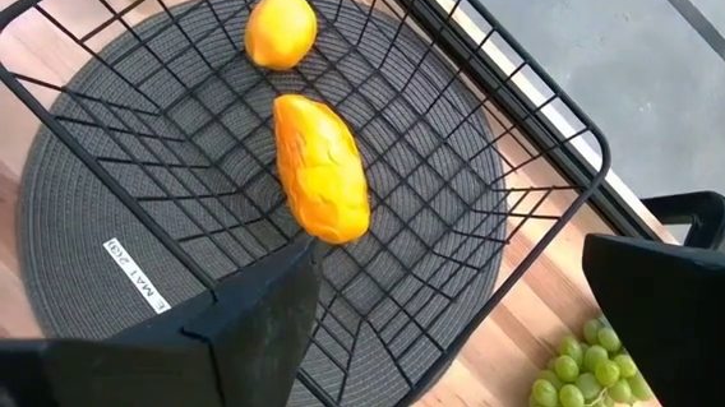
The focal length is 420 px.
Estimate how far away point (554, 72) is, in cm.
142.4
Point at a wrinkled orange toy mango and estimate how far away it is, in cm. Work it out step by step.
Position in the image: (319, 156)
Endpoints: (302, 95), (339, 243)
Size in the image = sqrt((339 - 302)**2 + (243 - 95)**2) = 153 px
Physical size ~ 11.0 cm
Distance = focal length * physical size / size in the image = 420 * 11.0 / 153 = 30.2 cm
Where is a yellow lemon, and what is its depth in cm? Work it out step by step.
Position in the image: (282, 22)
Endpoints: (247, 20), (313, 40)
Size in the image = sqrt((313 - 247)**2 + (40 - 20)**2) = 69 px
Physical size ~ 5.1 cm
Distance = focal length * physical size / size in the image = 420 * 5.1 / 69 = 31.0 cm
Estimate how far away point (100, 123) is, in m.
0.241
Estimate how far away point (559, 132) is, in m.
0.377
